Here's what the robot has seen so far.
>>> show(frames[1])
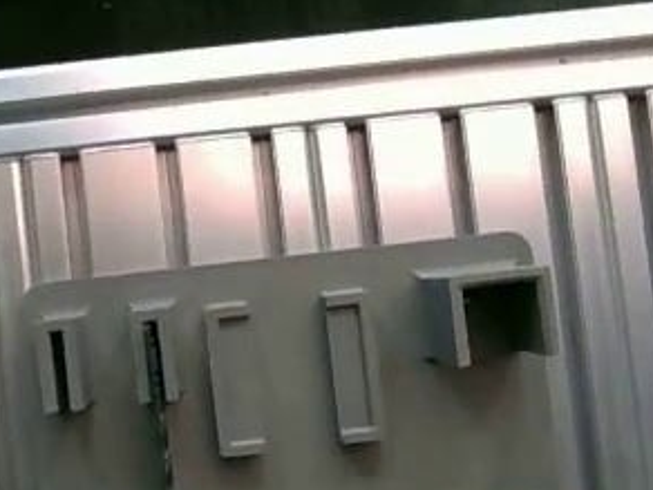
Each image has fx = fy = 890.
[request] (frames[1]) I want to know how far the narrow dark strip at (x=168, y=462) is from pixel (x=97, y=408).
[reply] 36 mm.
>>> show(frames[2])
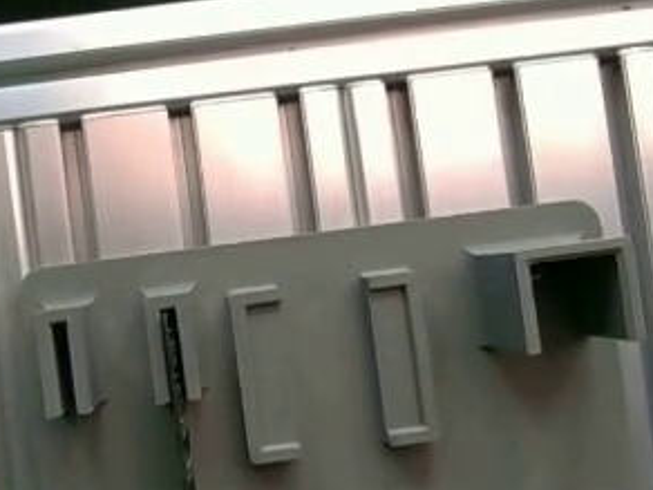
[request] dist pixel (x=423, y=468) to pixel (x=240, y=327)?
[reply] 83 mm.
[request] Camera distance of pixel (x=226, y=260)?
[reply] 310 mm.
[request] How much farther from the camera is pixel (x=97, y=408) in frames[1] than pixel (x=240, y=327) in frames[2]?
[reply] 46 mm.
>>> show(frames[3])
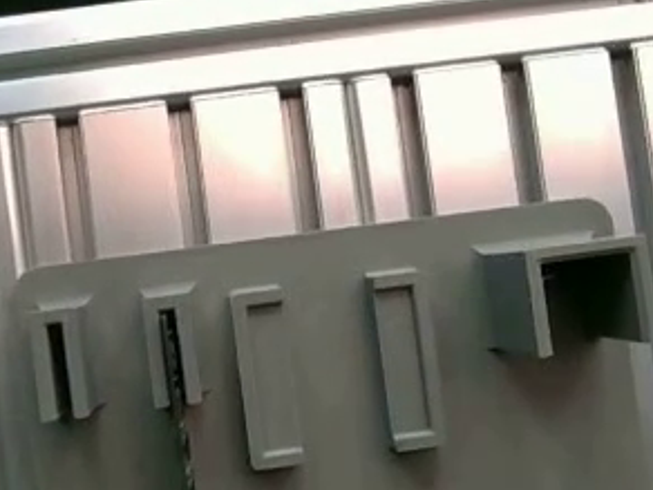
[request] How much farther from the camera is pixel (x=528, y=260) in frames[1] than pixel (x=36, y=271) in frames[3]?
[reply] 84 mm.
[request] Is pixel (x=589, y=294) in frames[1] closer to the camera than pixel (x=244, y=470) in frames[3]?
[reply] No.
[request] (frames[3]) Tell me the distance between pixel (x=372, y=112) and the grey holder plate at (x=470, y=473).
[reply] 129 mm.
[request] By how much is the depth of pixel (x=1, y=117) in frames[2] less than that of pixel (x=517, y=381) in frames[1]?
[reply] 68 mm.
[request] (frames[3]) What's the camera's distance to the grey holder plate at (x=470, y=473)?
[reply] 313 mm.
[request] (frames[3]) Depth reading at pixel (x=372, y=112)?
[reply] 319 mm.
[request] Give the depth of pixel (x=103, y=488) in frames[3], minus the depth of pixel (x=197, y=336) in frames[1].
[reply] -58 mm.
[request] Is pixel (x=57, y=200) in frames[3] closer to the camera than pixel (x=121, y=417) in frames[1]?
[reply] Yes.
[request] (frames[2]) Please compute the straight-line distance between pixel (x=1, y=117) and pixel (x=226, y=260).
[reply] 96 mm.
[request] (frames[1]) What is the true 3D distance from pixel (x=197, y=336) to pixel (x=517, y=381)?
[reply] 131 mm.
